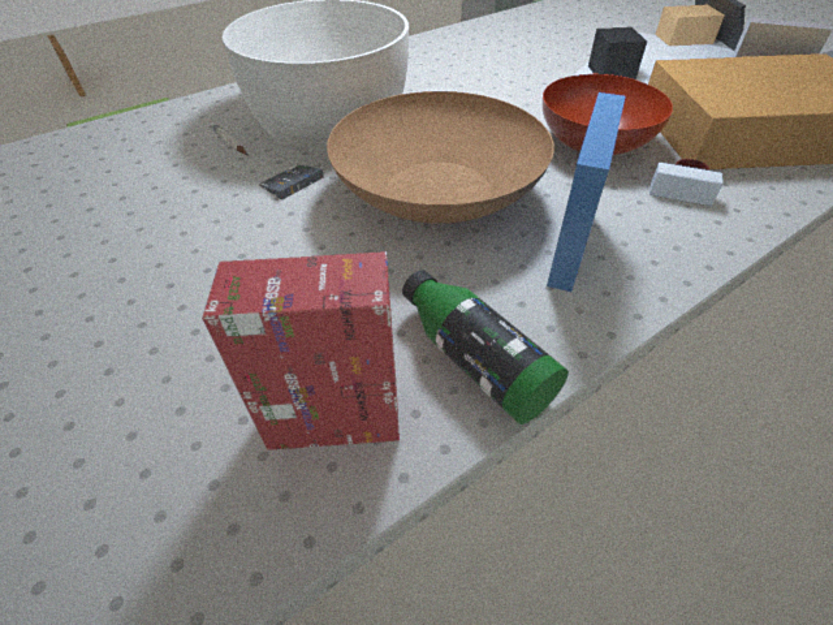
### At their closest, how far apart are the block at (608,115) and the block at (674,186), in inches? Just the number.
3

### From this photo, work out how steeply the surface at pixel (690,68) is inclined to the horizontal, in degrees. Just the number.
0

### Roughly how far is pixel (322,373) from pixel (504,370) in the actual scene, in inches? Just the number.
5

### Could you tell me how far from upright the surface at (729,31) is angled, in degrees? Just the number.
22

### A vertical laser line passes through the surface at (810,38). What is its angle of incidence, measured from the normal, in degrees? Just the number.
90

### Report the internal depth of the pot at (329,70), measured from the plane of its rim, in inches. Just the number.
5

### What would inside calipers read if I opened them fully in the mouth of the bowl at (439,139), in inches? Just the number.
9

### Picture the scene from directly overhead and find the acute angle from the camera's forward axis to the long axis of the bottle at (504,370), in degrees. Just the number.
37

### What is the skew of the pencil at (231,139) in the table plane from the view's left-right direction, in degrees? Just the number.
50

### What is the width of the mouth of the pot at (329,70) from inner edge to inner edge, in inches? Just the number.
9

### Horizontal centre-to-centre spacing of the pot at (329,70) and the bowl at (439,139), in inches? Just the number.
9

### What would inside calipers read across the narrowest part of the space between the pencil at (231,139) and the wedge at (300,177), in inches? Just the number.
2

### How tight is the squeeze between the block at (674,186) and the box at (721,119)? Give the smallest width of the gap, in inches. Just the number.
2

